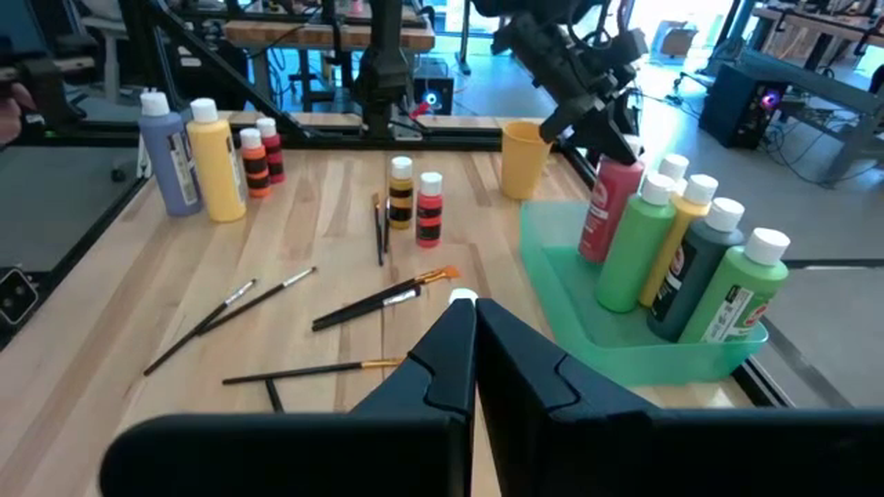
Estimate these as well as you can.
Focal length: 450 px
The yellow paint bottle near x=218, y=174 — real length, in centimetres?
16.4 centimeters or so.

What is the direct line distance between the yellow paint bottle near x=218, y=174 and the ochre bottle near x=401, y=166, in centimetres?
Around 23.7 centimeters.

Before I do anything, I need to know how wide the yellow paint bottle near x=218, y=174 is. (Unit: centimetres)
Something like 5.0 centimeters.

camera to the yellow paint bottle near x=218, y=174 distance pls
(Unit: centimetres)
That's 57.6 centimeters.

